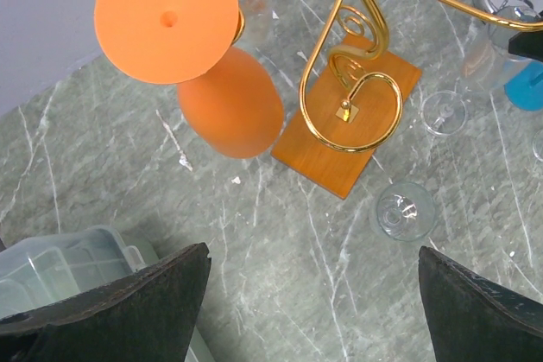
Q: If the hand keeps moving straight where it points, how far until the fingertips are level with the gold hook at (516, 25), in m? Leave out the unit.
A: 0.119
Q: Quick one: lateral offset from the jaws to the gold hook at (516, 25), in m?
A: 0.106 to the right
